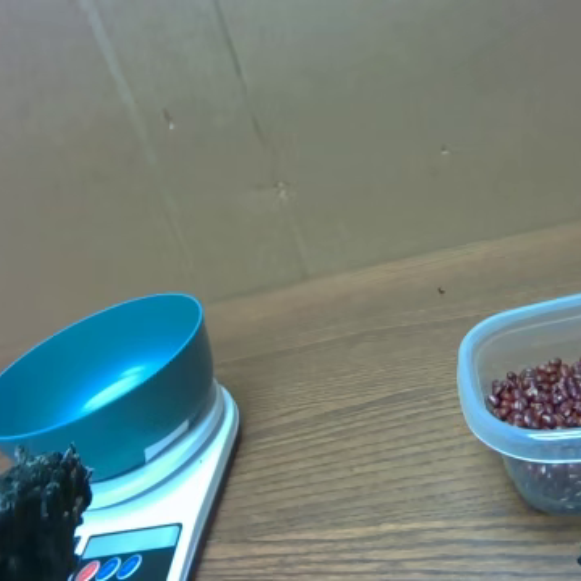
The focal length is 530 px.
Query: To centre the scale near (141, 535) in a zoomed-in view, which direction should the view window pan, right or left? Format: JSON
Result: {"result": "left"}
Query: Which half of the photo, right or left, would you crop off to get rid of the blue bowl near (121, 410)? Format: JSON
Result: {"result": "left"}
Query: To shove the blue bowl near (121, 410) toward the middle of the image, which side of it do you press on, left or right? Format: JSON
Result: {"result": "left"}
